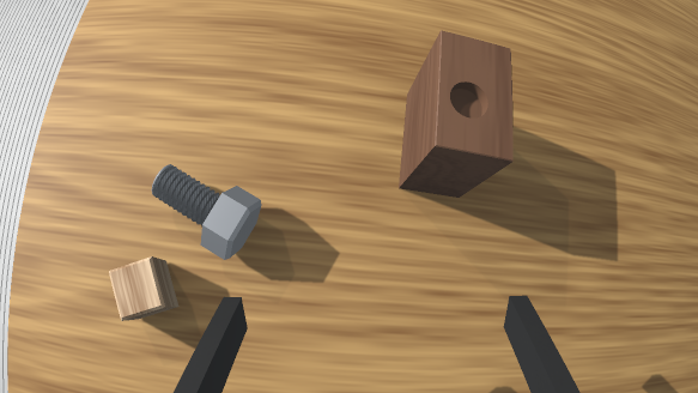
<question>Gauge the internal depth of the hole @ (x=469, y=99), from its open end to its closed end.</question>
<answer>0.7 cm</answer>
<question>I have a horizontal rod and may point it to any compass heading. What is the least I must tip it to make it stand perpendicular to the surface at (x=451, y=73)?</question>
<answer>90°</answer>
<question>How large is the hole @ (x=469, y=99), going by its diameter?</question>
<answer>1.8 cm</answer>
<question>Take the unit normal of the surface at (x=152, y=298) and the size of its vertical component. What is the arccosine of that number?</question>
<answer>1°</answer>
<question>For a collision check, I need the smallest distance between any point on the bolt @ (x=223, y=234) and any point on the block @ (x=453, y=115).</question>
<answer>7.7 cm</answer>
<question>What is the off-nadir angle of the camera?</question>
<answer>15°</answer>
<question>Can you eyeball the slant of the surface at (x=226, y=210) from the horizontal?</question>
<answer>0°</answer>
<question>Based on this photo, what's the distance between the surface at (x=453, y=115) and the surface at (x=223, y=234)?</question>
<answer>11.8 cm</answer>
